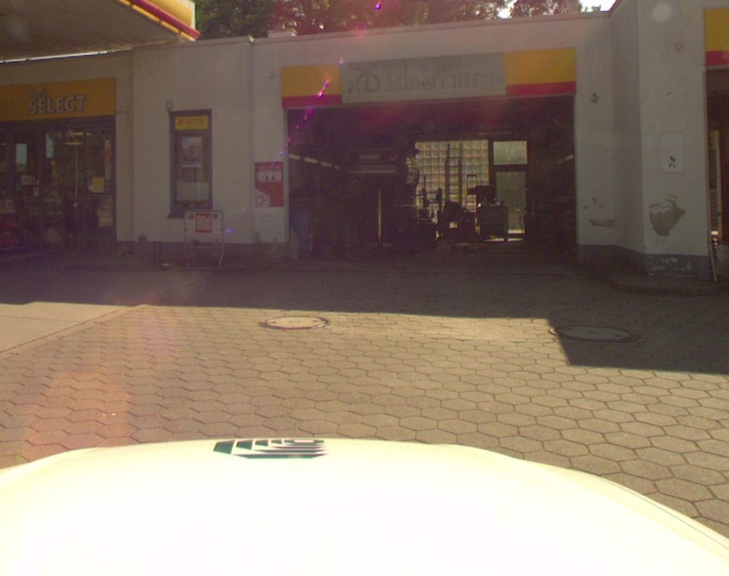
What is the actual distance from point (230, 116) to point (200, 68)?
4.00ft

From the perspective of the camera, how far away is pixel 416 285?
33.8 feet

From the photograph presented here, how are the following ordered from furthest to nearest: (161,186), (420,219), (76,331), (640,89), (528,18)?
1. (420,219)
2. (161,186)
3. (528,18)
4. (640,89)
5. (76,331)

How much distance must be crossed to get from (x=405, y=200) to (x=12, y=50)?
11.9m

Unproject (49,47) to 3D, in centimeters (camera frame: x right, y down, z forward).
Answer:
(-687, -511, 1331)

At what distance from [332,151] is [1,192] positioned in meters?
8.13

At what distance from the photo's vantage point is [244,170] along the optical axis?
43.5ft

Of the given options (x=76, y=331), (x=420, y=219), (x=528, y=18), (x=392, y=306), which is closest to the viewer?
(x=76, y=331)

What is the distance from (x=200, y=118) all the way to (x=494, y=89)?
19.1ft

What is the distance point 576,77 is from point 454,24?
237 centimetres

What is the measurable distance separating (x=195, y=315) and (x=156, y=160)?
6620 mm

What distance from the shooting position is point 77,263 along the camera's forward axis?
492 inches

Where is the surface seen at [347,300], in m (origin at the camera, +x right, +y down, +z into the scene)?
(-0.29, 0.14, 9.09)

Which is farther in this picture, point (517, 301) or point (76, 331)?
point (517, 301)

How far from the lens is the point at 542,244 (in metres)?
18.3

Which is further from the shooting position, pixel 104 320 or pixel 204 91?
pixel 204 91

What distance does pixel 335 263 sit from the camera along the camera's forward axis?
1325cm

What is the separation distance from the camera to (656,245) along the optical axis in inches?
423

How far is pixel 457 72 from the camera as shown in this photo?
41.6 ft

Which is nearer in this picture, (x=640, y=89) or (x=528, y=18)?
(x=640, y=89)

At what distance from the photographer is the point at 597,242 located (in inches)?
505

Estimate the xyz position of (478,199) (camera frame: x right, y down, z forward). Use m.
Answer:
(3.33, -2.75, 21.45)

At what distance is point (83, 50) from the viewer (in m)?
13.7
